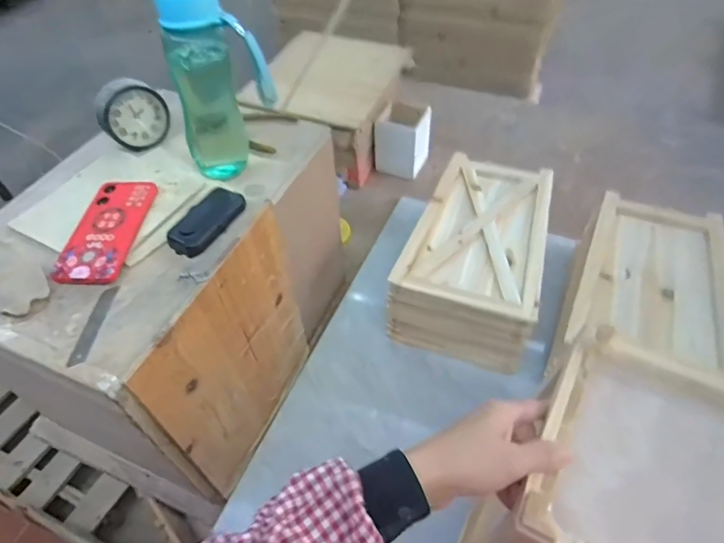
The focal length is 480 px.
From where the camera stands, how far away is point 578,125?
1494 millimetres

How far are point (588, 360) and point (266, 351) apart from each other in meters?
0.459

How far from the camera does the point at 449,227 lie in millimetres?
866

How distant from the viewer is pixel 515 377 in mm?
838

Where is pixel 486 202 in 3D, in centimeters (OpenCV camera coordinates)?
(23.5, -13.0, 90.6)

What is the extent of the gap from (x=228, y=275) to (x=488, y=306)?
0.404 metres

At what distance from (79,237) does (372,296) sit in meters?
0.529

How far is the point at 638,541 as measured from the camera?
1.156ft

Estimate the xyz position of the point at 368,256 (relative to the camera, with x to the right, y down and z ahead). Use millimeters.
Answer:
(14, -32, 1050)

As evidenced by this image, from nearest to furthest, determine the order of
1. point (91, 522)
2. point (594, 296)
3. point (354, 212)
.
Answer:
point (594, 296)
point (354, 212)
point (91, 522)

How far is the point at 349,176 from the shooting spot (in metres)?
1.187

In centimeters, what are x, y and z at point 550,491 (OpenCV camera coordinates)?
(14.6, 17.1, 37.2)

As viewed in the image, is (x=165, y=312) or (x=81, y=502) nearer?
(x=165, y=312)

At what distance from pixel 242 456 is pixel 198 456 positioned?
0.458 ft

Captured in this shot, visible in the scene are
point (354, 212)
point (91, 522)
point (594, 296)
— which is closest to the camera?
point (594, 296)

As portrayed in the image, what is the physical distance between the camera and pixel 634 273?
2.697 feet

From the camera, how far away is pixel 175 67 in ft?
1.839

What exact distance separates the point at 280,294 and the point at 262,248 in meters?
0.107

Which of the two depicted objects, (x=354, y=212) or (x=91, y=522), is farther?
(x=91, y=522)

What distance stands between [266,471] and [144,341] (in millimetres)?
347

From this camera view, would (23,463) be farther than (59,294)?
Yes

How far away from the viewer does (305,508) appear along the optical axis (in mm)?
340

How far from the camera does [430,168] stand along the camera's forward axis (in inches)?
51.03
